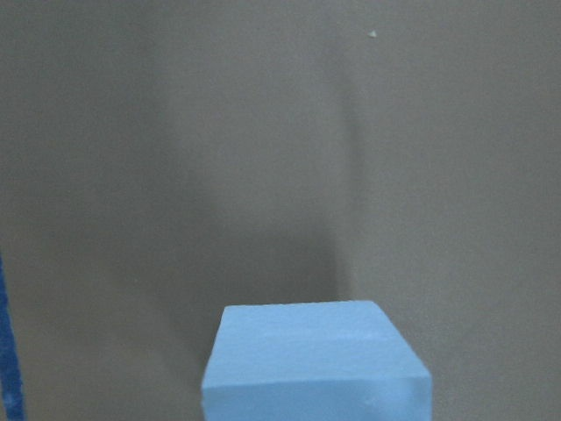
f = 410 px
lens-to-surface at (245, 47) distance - 184 mm
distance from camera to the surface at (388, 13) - 187 mm
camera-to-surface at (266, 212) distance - 191 mm
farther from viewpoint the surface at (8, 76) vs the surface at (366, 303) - the surface at (8, 76)
